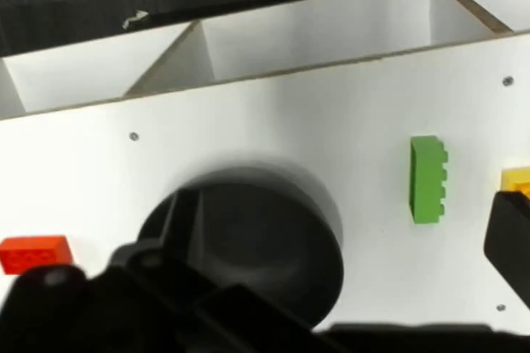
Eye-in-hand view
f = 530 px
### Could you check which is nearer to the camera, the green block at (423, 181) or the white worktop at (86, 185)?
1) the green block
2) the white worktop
1

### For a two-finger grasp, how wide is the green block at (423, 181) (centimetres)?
2.9 cm

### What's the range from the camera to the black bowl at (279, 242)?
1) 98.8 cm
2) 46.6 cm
2

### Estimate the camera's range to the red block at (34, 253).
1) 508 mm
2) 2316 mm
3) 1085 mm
1

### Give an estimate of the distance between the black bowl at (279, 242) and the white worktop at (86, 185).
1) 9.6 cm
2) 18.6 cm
2

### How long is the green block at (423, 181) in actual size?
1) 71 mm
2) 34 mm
1

